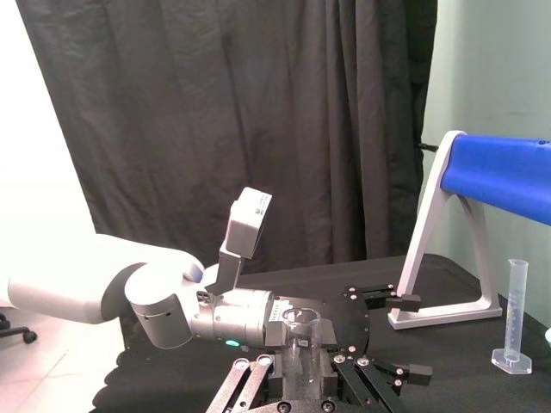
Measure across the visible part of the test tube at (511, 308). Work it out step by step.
Actual size ≈ 13.7 cm
Opposite edges: (511, 259), (511, 373)
Apparent size = 373 − 259 = 114 px
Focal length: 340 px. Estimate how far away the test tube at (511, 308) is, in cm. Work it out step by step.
Depth = focal length × actual size / apparent size = 340 × 13.7 / 114 = 40.9 cm
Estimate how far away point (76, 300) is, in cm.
35.4
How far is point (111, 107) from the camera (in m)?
1.192
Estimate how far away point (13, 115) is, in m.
1.384
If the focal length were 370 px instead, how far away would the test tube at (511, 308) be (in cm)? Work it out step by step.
Depth = focal length × actual size / apparent size = 370 × 13.7 / 114 = 44.5 cm
